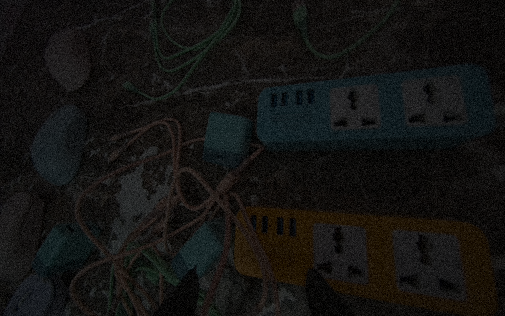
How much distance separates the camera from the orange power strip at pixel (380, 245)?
approximately 11.8 cm

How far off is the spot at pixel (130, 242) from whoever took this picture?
approximately 17.8 cm

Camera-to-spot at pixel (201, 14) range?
approximately 24.6 cm

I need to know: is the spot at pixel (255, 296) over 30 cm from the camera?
no

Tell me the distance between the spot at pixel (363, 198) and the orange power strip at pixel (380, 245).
approximately 4.2 cm

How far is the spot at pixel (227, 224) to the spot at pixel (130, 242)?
approximately 11.7 cm

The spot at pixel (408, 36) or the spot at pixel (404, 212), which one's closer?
the spot at pixel (404, 212)

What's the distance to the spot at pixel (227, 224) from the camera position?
approximately 13.5 cm

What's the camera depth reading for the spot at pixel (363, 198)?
approximately 15.2 cm

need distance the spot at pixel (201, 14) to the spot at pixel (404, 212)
approximately 31.6 cm

